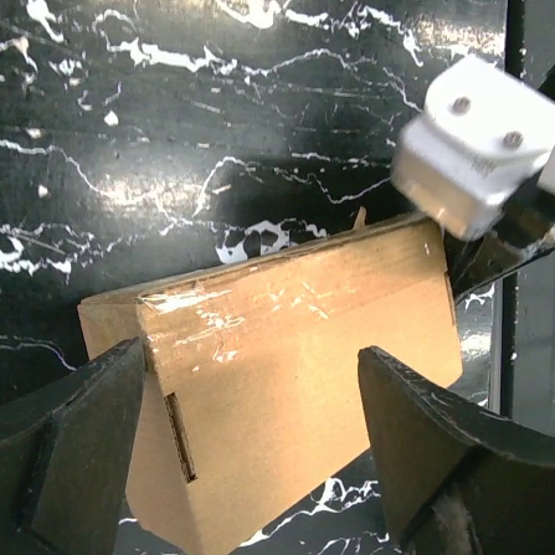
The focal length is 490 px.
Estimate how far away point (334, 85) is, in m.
0.281
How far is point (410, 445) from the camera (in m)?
0.108
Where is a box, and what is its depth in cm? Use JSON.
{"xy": [286, 368], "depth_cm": 18.9}
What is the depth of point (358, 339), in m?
0.216
